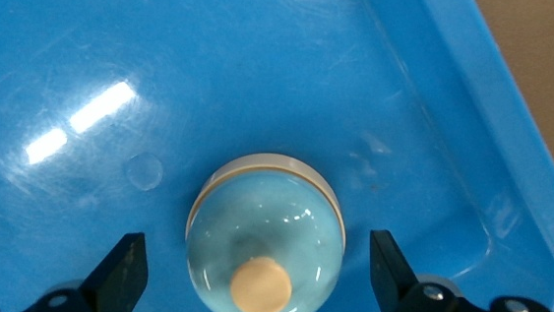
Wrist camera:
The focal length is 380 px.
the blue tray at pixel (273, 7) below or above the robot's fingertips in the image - Above.
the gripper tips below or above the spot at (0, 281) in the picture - Above.
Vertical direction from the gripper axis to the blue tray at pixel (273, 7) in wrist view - Up.
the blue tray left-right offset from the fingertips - 7 mm to the right.
